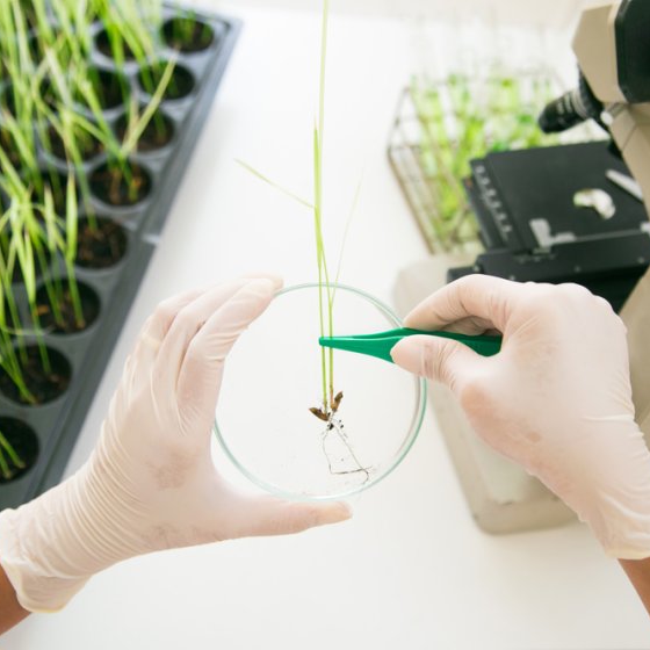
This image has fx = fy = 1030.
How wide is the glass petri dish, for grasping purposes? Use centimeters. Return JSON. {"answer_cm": 9.6}
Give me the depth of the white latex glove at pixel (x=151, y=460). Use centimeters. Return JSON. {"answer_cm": 44.5}
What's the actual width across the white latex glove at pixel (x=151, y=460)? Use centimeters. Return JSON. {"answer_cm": 9.3}
